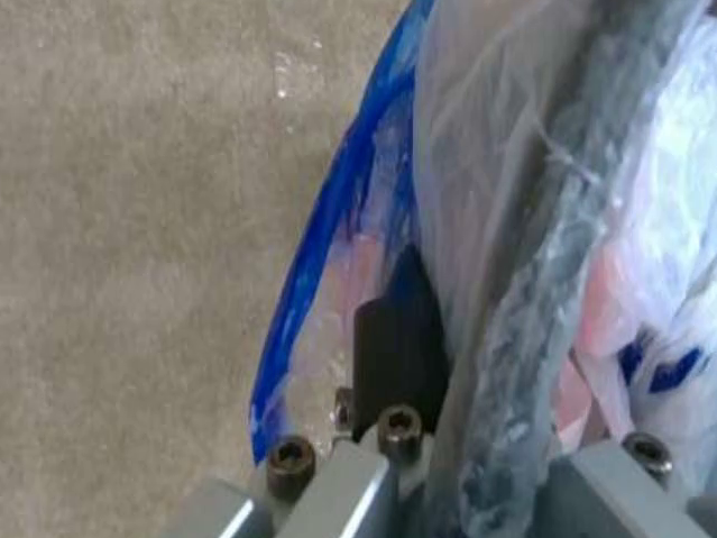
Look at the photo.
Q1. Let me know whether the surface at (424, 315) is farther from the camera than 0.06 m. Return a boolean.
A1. True

